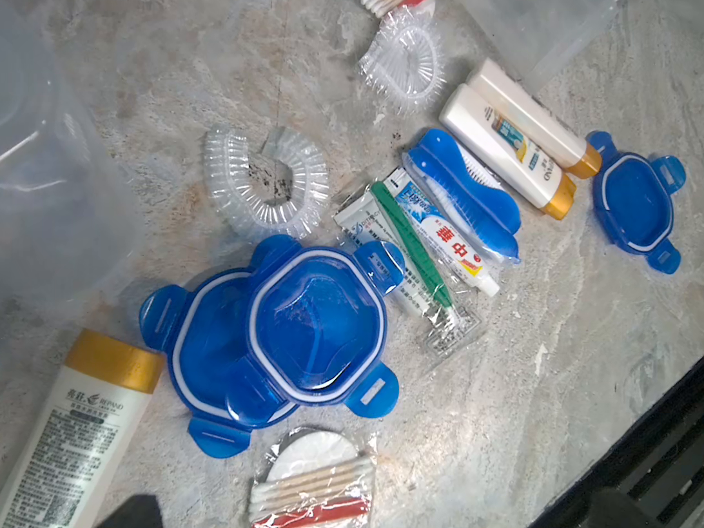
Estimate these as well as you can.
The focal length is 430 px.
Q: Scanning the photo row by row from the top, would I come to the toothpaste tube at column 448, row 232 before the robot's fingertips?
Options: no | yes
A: yes
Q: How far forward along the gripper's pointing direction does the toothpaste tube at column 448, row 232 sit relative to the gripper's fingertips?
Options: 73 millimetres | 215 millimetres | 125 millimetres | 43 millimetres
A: 215 millimetres
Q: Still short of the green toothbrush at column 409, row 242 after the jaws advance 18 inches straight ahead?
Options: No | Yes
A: No
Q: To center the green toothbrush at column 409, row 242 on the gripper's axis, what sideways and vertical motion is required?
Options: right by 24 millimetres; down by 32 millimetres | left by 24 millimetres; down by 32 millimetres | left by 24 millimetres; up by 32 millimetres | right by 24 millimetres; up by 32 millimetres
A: right by 24 millimetres; down by 32 millimetres
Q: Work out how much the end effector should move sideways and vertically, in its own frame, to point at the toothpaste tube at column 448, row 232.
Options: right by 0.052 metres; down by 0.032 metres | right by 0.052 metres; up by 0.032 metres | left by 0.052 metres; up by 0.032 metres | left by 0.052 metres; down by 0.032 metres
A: right by 0.052 metres; down by 0.032 metres
